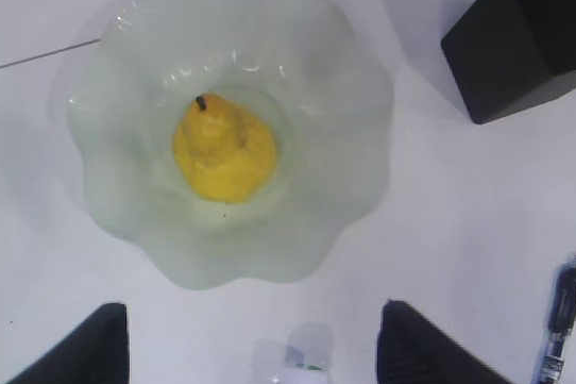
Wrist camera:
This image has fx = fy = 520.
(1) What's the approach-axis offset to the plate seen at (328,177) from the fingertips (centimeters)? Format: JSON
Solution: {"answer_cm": 26}
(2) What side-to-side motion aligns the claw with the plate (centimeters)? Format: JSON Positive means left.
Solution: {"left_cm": -6}
